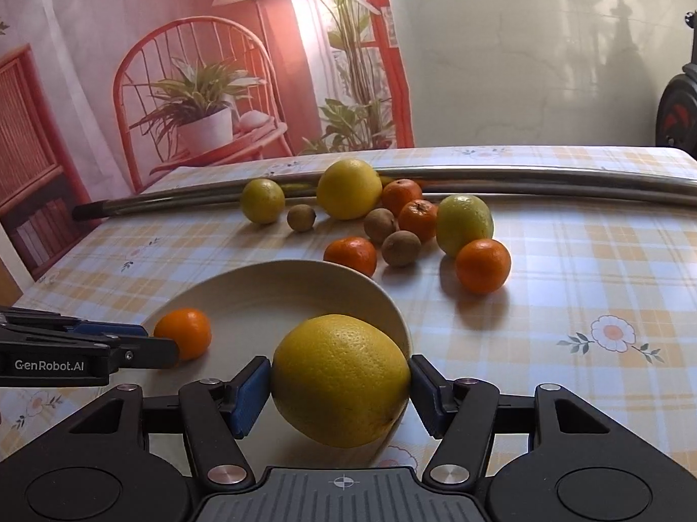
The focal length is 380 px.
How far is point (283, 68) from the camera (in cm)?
87.4
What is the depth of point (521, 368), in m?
0.189
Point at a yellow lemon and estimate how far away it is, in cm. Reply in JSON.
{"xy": [341, 377], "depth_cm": 11.7}
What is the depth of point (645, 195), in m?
0.268
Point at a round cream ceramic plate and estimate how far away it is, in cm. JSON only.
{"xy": [254, 304], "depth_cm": 27.5}
